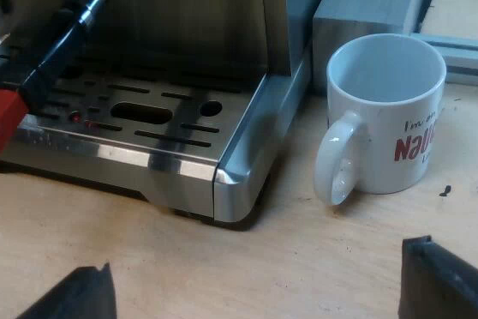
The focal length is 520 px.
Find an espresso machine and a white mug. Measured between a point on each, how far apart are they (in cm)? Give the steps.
Espresso machine: at (172, 107), depth ≈ 43.1 cm
White mug: at (385, 77), depth ≈ 41.5 cm
Gap in the image plane ≈ 17.2 cm
Depth gap = 43.1 − 41.5 = 1.6 cm
Straight-line distance = √(gap in the image plane² + depth gap²) = √(17.2² + 1.6²) = 17.3 cm
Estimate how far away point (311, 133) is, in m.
0.47
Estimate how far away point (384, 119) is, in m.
0.35
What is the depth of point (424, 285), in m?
0.10
